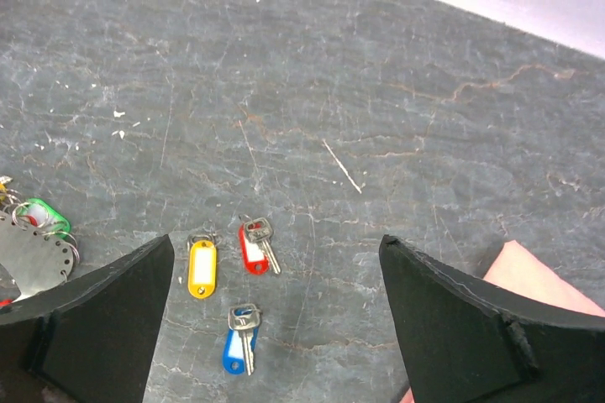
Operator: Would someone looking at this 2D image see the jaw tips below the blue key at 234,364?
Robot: no
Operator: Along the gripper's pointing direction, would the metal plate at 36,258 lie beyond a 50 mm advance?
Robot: yes
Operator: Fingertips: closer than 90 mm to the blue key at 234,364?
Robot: no
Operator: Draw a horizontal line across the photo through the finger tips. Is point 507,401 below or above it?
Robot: below
